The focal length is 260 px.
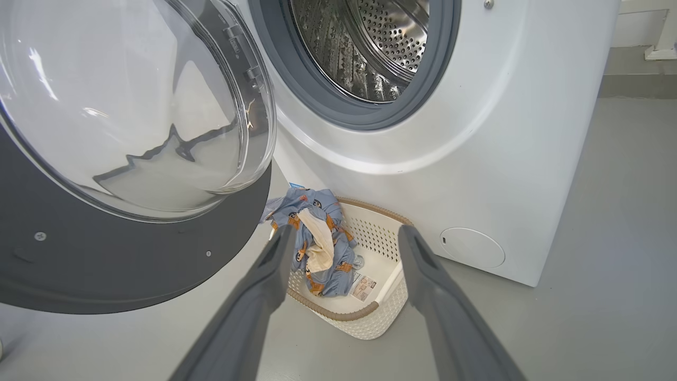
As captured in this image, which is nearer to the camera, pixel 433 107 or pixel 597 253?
pixel 433 107

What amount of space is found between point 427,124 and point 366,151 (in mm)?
132

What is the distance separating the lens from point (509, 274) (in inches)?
17.41

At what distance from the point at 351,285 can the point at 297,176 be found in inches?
11.23

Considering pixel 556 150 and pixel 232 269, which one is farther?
pixel 232 269

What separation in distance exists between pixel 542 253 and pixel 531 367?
169mm

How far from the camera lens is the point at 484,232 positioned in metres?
0.410

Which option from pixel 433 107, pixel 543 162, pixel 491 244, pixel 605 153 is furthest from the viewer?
pixel 605 153

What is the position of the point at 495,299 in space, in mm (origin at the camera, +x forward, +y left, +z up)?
(459, -277, -197)

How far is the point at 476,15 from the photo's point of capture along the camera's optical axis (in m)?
0.248

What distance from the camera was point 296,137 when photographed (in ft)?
1.804

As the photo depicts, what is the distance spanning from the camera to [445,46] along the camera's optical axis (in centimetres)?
28.9

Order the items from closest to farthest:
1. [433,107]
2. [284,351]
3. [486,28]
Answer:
[486,28] < [433,107] < [284,351]

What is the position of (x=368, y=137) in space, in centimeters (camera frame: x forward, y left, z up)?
(44.6, -5.1, 8.5)

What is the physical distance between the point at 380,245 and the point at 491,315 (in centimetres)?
23.7

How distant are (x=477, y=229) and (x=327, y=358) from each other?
34.5 centimetres

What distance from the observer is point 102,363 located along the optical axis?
599 mm

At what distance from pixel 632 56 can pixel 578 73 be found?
90.9 centimetres

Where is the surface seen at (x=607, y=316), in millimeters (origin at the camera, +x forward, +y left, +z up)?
(385, -412, -198)

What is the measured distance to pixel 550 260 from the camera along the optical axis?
47.6 centimetres

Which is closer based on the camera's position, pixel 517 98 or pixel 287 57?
pixel 517 98

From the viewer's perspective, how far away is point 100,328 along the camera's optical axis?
2.284 ft

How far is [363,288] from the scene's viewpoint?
1.789 ft
